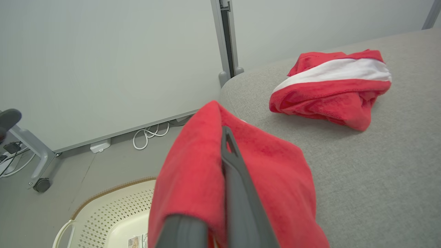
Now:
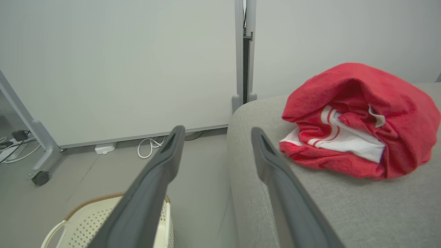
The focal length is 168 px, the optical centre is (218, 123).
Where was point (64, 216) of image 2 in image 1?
[69, 216]
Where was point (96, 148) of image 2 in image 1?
[91, 147]
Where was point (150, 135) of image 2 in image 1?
[143, 126]
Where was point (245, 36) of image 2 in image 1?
[222, 8]
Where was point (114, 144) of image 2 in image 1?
[108, 140]
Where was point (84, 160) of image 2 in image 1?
[81, 161]
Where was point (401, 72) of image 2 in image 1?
[387, 26]
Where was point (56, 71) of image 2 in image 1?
[31, 74]
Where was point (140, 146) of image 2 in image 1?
[135, 139]
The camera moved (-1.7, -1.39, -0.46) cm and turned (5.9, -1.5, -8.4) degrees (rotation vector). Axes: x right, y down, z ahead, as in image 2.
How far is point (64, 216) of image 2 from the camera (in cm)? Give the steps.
Same point in image 1: (69, 216)
Lens distortion: too large to triangulate
Depth by eye ≈ 59.5 cm
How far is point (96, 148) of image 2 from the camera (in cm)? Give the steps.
Same point in image 1: (91, 147)
Lens distortion: small
Corrected for the turn = (91, 147) rotated by (-5.9, 1.5, 8.4) degrees = (93, 146)
Disparity in x = 93 − 96 = -3 px, too small to triangulate
Depth by eye ≈ 86.6 cm
